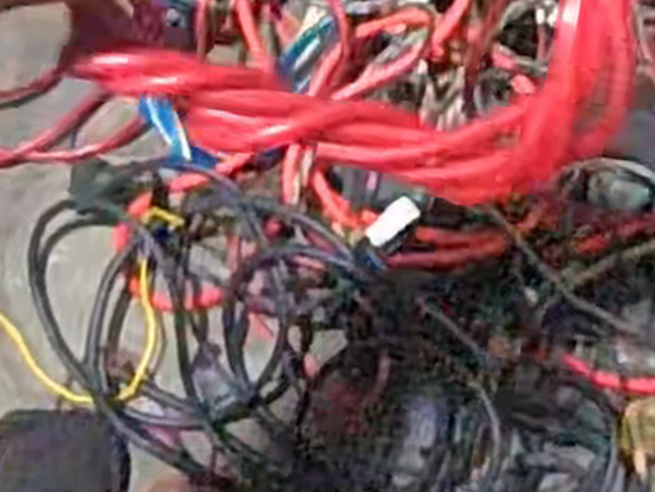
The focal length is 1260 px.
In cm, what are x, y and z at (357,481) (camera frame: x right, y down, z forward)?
(1.8, 13.8, 73.7)

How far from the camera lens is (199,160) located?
74.8 cm

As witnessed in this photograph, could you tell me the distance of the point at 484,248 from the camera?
736mm

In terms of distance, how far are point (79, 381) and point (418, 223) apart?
23.1 cm

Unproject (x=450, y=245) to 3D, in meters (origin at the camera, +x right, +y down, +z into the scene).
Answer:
(0.072, 0.000, 0.734)

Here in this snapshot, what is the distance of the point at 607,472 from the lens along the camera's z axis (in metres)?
0.743

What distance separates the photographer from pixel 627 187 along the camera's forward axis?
29.48 inches

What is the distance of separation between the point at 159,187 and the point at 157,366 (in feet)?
0.360

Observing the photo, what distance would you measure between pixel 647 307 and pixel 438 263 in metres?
0.131

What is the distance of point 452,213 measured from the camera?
28.76 inches

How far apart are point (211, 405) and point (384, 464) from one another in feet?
0.359

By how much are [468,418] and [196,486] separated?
167 millimetres

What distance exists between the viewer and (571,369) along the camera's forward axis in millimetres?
747

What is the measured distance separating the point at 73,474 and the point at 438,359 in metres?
0.221

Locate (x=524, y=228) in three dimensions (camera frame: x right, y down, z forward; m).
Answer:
(0.116, -0.010, 0.738)

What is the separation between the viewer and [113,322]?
767 mm

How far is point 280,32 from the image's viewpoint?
31.07 inches

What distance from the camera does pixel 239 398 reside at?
0.755m
